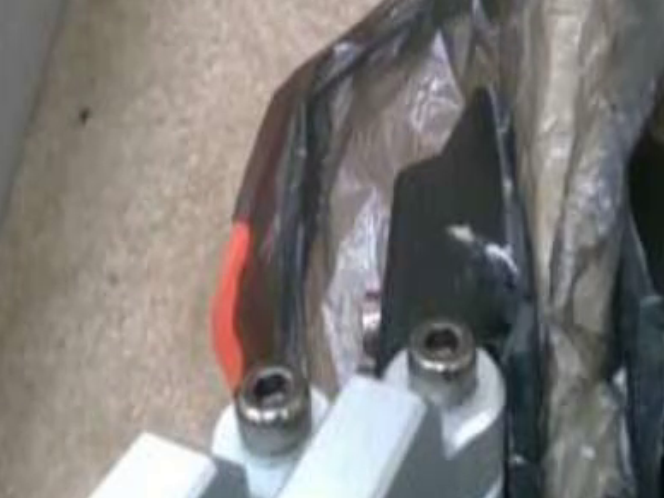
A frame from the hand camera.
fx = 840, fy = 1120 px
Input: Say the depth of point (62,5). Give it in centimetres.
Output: It's roughly 67.7 cm from the lens.
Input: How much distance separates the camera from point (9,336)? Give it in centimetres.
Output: 56.3 cm.
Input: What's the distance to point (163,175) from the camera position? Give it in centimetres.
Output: Maybe 61.2 cm.
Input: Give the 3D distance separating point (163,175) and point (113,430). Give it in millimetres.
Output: Straight line: 147 mm.
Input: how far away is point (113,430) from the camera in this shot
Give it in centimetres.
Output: The depth is 52.8 cm.
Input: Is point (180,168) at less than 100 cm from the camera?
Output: Yes.
